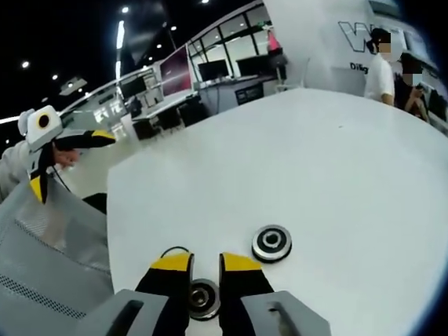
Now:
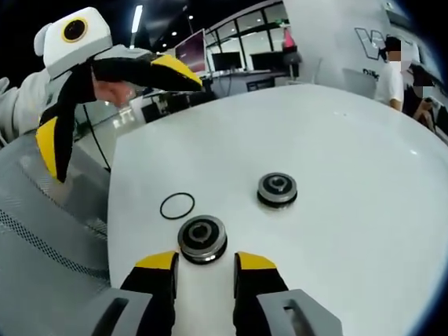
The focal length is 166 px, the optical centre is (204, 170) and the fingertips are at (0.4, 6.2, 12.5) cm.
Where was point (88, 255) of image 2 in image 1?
[93, 299]
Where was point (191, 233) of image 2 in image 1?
[191, 298]
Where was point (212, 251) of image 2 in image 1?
[211, 313]
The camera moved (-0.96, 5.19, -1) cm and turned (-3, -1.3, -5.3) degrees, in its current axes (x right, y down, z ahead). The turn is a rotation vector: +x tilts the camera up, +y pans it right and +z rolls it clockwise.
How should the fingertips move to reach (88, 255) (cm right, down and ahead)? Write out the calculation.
In image 1: (93, 299)
Lens distortion: too large to triangulate
Depth ≈ 16.3 cm
Right of the camera ≈ -15.9 cm
Down from the camera ≈ 11.5 cm
From the fingertips = (right, down, depth) − fingertips = (-15.9, 11.5, 16.3) − (0.4, 6.2, 12.5) = (-16.3, 5.3, 3.8) cm
Between the fingers? no
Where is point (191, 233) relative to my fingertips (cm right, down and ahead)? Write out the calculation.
In image 1: (191, 298)
Lens distortion: too large to triangulate
Depth ≈ 13.2 cm
Right of the camera ≈ -1.1 cm
Down from the camera ≈ 5.3 cm
From the fingertips = (right, down, depth) − fingertips = (-1.1, 5.3, 13.2) − (0.4, 6.2, 12.5) = (-1.5, -0.9, 0.7) cm
Between the fingers? maybe
